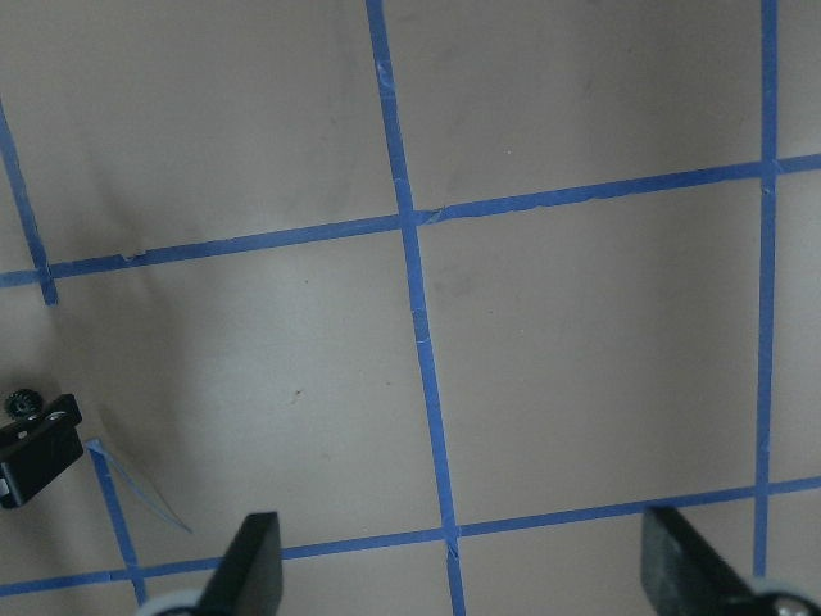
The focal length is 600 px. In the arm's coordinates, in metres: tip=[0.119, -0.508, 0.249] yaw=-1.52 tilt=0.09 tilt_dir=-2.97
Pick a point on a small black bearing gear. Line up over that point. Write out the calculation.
Small black bearing gear: at (23, 403)
Going straight down, the gripper lands at: (427, 318)
Error right in the picture ~ -0.284 m
Error up in the picture ~ -0.054 m
Picture right, in the arm's axes = (cos(yaw), sin(yaw)) = (cos(-1.52), sin(-1.52)) = (0.051, -0.999)
Picture up, in the arm's axes = (-sin(yaw), cos(yaw)) = (0.999, 0.051)
Move = error right * picture right + error up * picture up = -0.284 * (0.051, -0.999) + (-0.054) * (0.999, 0.051) = (-0.068, 0.281) m
New position = tip + move = (0.119, -0.508) + (-0.068, 0.281) = (0.051, -0.227) m
Length of the move = sqrt((-0.068)**2 + 0.281**2) = 0.289 m
Lined up before the move (within 0.02 m)? 0.289 >= 0.02, so no
